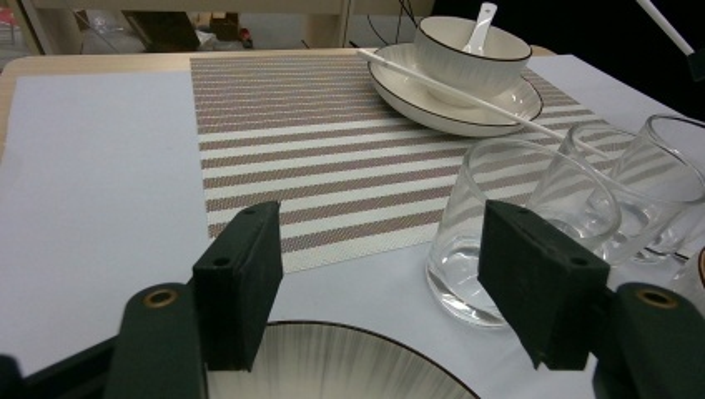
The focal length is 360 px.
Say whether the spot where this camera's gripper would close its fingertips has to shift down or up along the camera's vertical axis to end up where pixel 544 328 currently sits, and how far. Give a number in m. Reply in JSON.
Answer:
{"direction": "down", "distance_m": 0.019}

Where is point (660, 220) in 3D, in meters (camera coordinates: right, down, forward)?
(0.163, 0.011, 0.188)

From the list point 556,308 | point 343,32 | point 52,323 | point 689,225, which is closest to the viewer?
point 556,308

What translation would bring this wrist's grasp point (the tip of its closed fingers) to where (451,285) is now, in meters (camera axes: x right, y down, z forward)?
(0.045, 0.039, 0.085)

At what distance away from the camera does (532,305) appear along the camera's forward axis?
0.078m

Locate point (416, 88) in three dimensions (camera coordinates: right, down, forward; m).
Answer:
(0.070, -0.120, 0.387)

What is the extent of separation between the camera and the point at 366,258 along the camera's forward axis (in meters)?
0.230

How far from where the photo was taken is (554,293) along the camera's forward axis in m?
0.071

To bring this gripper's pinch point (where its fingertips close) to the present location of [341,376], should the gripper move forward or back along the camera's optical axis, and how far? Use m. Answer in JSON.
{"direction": "forward", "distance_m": 0.038}

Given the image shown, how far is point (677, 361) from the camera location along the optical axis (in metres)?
0.049

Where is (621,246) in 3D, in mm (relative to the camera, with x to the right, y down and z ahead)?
(152, 26, 202)

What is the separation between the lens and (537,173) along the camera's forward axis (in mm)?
205

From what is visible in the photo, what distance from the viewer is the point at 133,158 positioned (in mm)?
265

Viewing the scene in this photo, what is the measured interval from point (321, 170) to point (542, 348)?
8.95 inches

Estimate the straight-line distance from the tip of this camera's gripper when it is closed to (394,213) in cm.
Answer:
15.1

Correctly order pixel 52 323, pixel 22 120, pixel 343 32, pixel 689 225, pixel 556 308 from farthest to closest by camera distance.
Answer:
pixel 343 32 > pixel 22 120 > pixel 689 225 > pixel 52 323 > pixel 556 308

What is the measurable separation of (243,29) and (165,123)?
6.724ft

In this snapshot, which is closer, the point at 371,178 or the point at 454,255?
the point at 454,255

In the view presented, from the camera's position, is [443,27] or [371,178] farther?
[443,27]

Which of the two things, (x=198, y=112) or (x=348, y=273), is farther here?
(x=198, y=112)

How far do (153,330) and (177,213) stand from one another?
0.194 metres

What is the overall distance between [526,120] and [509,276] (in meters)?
0.278

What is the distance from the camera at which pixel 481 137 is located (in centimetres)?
33.8

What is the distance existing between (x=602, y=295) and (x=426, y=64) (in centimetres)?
31.5

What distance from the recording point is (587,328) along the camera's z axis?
0.070 m

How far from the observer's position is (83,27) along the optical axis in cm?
184.2
